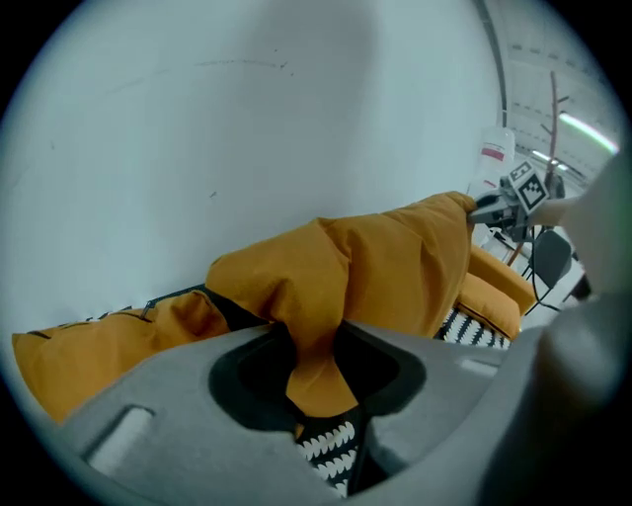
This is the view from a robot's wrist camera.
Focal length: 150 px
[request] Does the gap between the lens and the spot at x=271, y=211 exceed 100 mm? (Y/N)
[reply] Y.
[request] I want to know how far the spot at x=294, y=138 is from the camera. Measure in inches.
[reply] 7.0 in.
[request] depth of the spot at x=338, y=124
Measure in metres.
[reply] 0.190 m.
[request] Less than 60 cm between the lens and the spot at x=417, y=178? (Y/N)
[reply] Y.
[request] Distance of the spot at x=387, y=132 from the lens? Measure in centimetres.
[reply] 23.7 cm.
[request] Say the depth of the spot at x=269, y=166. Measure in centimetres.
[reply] 18.2 cm.
